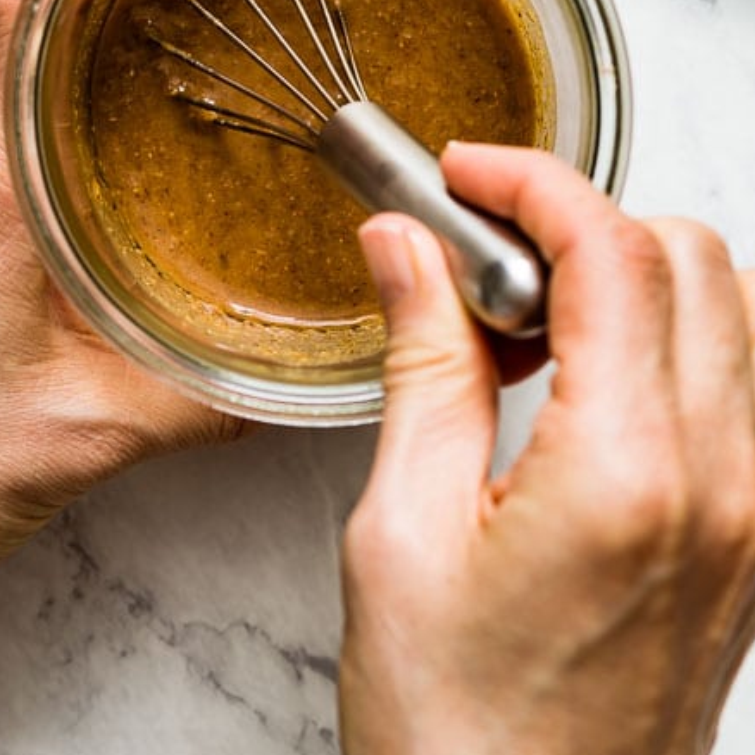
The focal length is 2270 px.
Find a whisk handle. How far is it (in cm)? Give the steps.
Pixel: (430, 200)
Edge pixels: (335, 114), (543, 319)
Size in pixels = sqrt((543 - 335)^2 + (319 - 114)^2) = 292 px
Real size ≈ 4.6 cm
Depth = focal length * real size / size in pixels = 2270 * 4.6 / 292 = 35.8 cm
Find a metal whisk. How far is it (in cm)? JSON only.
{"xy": [364, 143], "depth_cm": 38.1}
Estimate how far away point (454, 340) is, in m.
0.352
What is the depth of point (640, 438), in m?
0.336
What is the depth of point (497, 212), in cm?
35.7
